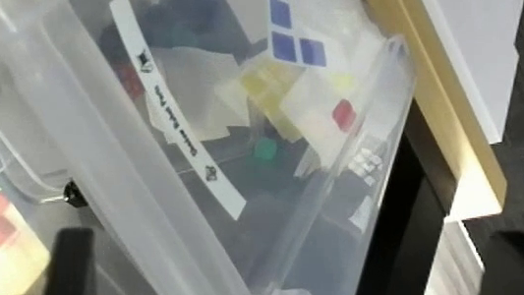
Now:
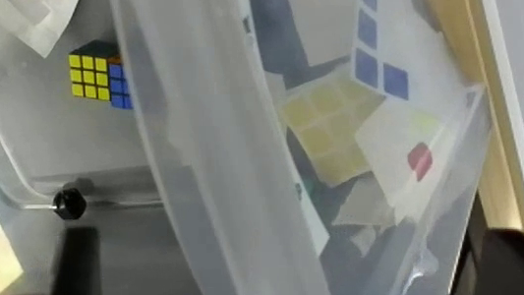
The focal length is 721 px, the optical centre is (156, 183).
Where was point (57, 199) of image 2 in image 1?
[66, 190]
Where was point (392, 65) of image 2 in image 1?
[308, 38]
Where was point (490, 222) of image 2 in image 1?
[443, 147]
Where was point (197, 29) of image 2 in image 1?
[67, 102]
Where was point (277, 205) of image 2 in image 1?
[160, 199]
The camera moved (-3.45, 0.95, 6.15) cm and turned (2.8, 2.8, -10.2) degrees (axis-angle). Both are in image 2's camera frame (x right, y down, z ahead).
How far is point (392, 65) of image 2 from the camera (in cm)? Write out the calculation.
Same point in image 1: (308, 38)
Lens distortion: small
Without the rotation = (308, 38) rotated by (-2.8, -2.8, 10.2) degrees = (290, 101)
Parallax in x = 290 - 392 = -102 px
Pixels from centre = 290 - 156 = 134 px
Depth = (focal length * move right - pixels from centre * move ahead) / parallax = (721 * (-3.45) - 134 * 6.15) / (-102) = (-2487.45 - 824.1) / (-102) = -3311.55 / (-102) = 32.5 cm
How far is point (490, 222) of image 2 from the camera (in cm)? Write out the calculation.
Same point in image 1: (443, 147)
Lens distortion: small
Without the rotation = (443, 147) rotated by (-2.8, -2.8, 10.2) degrees = (402, 230)
Parallax in x = 402 - 490 = -88 px
Pixels from centre = 402 - 156 = 246 px
Depth = (focal length * move right - pixels from centre * move ahead) / parallax = (721 * (-3.45) - 246 * 6.15) / (-88) = (-2487.45 - 1512.9) / (-88) = -4000.35 / (-88) = 45.5 cm
